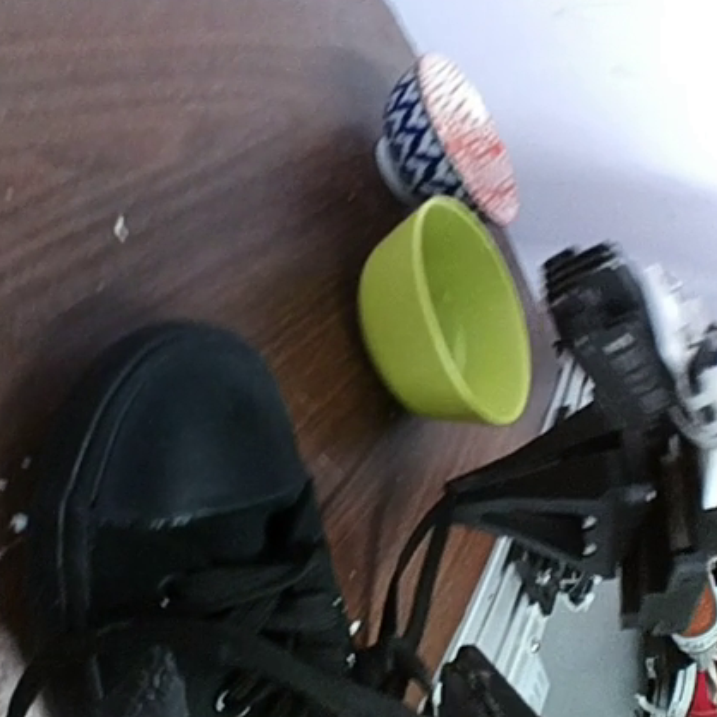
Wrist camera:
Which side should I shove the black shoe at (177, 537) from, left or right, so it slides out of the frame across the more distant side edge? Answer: Left
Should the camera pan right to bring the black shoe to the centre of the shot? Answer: No
